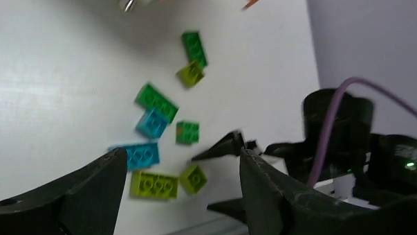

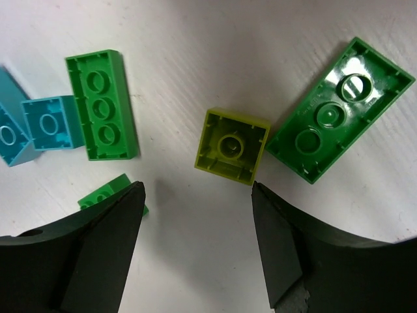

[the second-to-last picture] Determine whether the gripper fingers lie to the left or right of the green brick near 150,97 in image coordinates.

right

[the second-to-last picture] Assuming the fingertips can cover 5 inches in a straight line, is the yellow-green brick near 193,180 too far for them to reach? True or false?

true

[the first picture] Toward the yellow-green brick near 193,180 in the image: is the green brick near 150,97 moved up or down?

down

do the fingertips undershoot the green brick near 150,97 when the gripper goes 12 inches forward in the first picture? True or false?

false

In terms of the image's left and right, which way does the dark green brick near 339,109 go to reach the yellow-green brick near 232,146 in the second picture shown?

left

